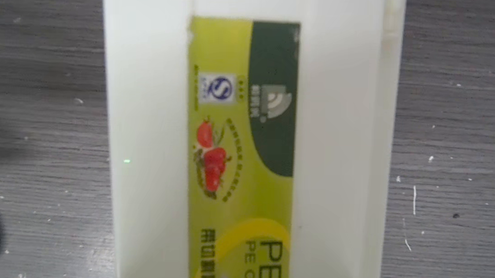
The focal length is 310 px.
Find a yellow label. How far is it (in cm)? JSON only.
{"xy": [241, 54], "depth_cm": 7.8}
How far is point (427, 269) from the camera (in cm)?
18.4
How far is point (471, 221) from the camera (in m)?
0.179
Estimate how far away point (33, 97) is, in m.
0.179
